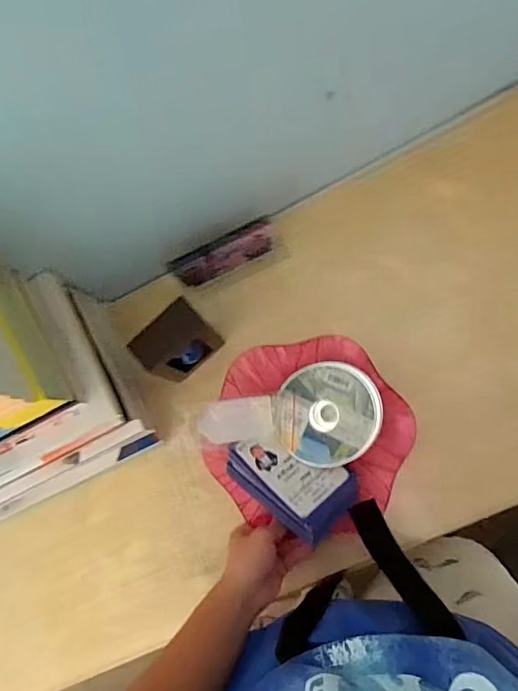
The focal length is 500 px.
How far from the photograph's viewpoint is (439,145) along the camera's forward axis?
61.1 centimetres

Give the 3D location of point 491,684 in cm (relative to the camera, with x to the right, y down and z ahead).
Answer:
(14.7, 21.3, 28.5)

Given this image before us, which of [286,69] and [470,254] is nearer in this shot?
[470,254]

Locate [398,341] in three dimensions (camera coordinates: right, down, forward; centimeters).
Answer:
(17.1, 0.0, 62.0)

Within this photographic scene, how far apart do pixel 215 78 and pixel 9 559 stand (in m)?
0.737

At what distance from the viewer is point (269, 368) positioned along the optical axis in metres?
0.590

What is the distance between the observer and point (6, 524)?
62.5 cm

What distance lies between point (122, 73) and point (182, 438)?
1.647 ft

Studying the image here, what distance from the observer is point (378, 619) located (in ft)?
1.337

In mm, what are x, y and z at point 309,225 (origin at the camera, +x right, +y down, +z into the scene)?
(59, -137, 623)

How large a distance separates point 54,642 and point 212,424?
0.396 meters

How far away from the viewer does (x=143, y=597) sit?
23.92 inches

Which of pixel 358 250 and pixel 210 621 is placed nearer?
pixel 210 621

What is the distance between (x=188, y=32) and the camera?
74.9 cm

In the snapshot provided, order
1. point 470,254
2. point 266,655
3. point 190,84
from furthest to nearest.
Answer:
1. point 190,84
2. point 470,254
3. point 266,655

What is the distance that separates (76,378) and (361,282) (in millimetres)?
350

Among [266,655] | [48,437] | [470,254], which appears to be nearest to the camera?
[266,655]

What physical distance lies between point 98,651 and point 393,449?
46.9cm

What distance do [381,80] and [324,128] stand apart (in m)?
0.098

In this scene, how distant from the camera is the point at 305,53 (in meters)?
0.802

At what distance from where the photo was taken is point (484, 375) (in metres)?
0.593

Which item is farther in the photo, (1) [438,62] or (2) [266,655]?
(1) [438,62]

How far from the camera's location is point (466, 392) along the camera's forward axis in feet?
1.960
